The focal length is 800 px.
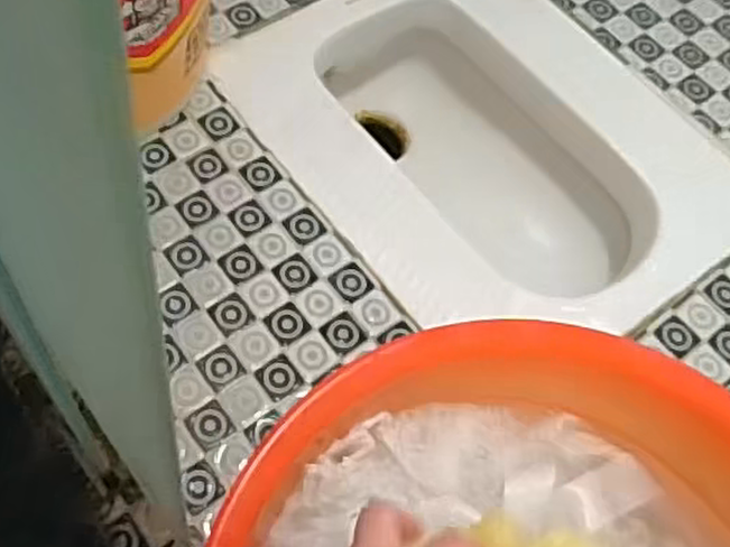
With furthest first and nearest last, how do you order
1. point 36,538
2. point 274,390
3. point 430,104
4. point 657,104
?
1. point 430,104
2. point 657,104
3. point 274,390
4. point 36,538

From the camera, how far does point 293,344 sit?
0.732m

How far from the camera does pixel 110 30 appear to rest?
647mm

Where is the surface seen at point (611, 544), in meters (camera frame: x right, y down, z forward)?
(0.183, 0.202, 0.636)

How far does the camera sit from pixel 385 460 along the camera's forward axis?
615mm

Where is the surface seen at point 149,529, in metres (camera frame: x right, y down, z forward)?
(-0.173, 0.205, 0.640)

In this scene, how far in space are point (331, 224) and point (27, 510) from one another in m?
0.377

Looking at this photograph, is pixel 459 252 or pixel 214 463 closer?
pixel 214 463

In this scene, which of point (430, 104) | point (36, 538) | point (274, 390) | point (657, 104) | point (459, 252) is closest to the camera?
point (36, 538)

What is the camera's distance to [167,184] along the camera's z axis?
786 millimetres

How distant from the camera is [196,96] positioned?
84.0cm

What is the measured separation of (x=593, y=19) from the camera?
3.216 feet

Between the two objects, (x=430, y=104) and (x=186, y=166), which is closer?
(x=186, y=166)

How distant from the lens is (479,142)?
1023 millimetres

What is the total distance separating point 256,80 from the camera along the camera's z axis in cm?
85.8

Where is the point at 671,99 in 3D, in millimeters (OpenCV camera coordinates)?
(343, -198, 943)

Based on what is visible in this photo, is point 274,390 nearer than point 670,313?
Yes

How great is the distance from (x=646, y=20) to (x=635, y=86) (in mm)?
116

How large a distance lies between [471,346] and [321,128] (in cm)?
33.5

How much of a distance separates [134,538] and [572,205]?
0.609 m

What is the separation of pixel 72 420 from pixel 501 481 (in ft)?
1.115

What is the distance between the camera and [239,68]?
863 millimetres

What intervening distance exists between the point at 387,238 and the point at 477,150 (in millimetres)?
282
